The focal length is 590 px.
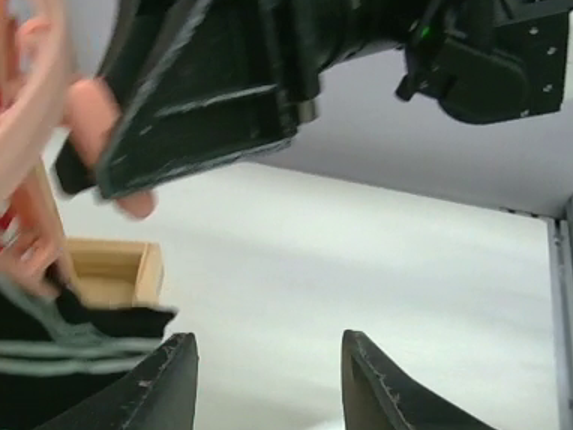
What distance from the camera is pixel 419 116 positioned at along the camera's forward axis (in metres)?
0.793

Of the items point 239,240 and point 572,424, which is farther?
point 239,240

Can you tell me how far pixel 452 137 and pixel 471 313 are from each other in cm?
25.8

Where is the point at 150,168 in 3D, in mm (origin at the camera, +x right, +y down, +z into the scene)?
(-50, -17, 215)

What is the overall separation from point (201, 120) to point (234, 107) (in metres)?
0.017

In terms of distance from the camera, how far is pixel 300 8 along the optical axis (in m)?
0.237

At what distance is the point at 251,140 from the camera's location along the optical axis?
0.242 metres

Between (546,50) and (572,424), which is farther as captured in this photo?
(572,424)

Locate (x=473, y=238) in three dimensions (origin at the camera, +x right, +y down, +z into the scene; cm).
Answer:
(23.2, 3.1, 74.0)

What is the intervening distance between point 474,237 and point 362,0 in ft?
1.715

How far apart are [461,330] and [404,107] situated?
30.8 cm

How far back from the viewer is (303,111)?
0.248m

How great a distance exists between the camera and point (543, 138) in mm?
777

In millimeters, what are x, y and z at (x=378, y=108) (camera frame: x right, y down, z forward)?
(121, -139, 797)

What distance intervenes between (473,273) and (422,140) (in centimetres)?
20.8

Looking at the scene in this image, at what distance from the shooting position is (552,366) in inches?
24.16

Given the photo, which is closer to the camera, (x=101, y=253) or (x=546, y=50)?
(x=546, y=50)

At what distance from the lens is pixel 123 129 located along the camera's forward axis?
20.7 cm

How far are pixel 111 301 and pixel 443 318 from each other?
36.7cm

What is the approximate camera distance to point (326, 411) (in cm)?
55.9

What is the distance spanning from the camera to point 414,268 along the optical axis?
0.698m

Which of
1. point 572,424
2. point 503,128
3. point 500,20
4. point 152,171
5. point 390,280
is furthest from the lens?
point 503,128

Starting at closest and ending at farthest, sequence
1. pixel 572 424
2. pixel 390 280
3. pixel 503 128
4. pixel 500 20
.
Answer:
pixel 500 20
pixel 572 424
pixel 390 280
pixel 503 128
